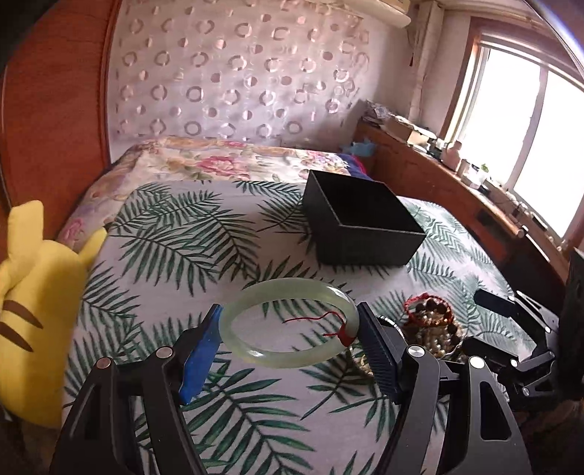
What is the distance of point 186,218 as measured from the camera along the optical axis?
26.1 cm

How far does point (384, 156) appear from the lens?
1.793 metres

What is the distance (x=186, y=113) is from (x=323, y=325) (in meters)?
2.053

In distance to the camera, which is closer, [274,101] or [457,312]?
[457,312]

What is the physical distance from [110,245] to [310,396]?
0.254 metres

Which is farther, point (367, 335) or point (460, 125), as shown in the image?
point (460, 125)

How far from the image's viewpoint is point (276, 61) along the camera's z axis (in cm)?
151.1

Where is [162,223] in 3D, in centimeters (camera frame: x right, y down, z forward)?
(-15.8, -1.8, 24.5)

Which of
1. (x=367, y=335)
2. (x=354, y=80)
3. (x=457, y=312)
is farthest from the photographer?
(x=354, y=80)

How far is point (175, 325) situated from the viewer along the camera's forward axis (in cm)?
15.9

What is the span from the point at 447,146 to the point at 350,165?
0.881 m

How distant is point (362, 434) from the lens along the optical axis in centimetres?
11.7

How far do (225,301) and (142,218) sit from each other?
0.543 ft

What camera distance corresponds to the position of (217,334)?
3.86 inches

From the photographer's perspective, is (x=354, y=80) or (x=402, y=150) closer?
(x=402, y=150)

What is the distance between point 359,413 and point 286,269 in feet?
0.512

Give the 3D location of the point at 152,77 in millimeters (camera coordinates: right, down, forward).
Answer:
(-1151, -1359, 1270)

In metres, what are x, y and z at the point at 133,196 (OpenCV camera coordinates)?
(-0.235, -0.064, 0.273)

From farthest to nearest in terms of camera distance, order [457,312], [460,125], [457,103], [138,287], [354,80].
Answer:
[354,80] > [460,125] > [457,103] > [457,312] > [138,287]

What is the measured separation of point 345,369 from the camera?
16.1 cm

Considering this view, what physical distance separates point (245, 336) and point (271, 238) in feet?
0.414

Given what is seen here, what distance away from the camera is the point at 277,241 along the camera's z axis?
0.264m

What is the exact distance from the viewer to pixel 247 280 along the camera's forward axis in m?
0.212
